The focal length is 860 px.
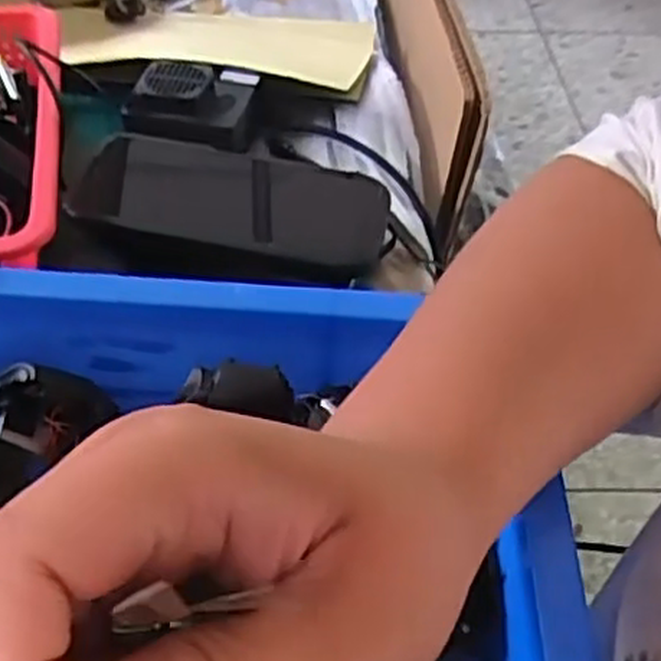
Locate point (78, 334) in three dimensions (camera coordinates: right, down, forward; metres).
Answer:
(-0.114, 0.004, 0.386)

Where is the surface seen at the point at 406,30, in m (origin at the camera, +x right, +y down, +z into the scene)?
(0.064, -0.252, 0.788)

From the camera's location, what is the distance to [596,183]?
1.051 ft

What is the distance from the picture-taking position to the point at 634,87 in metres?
2.333

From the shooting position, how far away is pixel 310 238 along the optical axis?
50.2cm

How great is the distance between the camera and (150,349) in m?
0.392

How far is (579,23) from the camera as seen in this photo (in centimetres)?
250.5

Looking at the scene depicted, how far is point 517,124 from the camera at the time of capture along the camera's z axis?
2.078 meters

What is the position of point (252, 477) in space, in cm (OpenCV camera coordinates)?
(-1.4, 2.6, 15.0)

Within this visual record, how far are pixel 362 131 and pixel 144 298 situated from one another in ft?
0.876

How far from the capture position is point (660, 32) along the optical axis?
8.343 ft

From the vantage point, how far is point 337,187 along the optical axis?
51.4 cm

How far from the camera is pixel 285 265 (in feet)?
1.531
